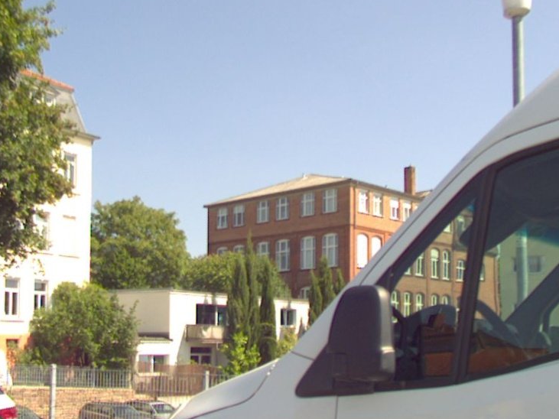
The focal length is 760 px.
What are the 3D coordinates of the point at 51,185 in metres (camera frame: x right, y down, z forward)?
(-4.22, -0.44, 13.74)

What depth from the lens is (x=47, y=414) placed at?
358 inches

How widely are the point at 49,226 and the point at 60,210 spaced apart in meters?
0.63

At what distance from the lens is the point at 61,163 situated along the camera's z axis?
1399 cm

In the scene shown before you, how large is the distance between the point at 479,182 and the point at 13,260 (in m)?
12.8

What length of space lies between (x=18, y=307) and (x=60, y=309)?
2570 millimetres

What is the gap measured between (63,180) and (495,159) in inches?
499

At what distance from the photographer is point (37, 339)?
39680 mm

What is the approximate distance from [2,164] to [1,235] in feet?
4.22

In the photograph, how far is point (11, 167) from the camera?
1299 cm

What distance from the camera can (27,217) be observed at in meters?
14.3

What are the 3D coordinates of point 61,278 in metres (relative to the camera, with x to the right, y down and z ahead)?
(-12.46, 3.77, 42.14)

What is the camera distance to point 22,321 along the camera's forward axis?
39.4 meters

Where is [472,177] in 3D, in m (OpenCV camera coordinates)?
(0.62, -0.09, 2.67)

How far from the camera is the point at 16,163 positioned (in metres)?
12.9

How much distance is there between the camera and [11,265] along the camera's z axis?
47.4 feet

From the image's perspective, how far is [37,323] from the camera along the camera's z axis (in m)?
39.6
